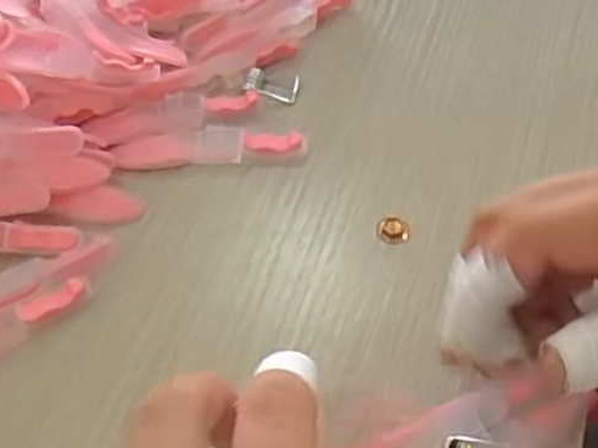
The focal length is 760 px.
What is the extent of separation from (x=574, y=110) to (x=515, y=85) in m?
0.027

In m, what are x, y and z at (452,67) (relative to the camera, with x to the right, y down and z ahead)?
(0.067, -0.068, 0.332)

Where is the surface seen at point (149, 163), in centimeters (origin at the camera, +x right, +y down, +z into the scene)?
(-6.0, -2.4, 30.6)

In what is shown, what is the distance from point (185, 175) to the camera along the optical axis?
0.301m

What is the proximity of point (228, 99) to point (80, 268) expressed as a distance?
0.093 meters

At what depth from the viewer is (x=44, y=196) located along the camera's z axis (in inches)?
11.13

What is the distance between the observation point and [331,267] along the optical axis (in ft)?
0.917

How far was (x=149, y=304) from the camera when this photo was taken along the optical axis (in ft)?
0.890

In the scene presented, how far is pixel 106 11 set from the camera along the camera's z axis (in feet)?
1.116

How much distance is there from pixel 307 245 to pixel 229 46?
0.103 meters

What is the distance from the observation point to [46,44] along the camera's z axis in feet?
1.015

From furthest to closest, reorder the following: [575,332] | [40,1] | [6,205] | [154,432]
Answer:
[40,1] > [6,205] > [575,332] > [154,432]

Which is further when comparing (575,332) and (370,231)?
(370,231)

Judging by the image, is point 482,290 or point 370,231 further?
point 370,231

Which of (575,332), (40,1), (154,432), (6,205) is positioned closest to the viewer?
(154,432)

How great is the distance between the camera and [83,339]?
26.3cm

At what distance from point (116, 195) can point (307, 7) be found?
123mm

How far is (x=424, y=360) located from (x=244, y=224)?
0.283ft

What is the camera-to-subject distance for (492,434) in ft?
0.696

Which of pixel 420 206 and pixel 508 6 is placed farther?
pixel 508 6

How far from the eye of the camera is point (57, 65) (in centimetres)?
30.4

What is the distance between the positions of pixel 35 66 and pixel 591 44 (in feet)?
0.767

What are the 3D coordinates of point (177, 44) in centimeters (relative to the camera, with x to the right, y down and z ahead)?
(-5.3, -7.8, 33.5)
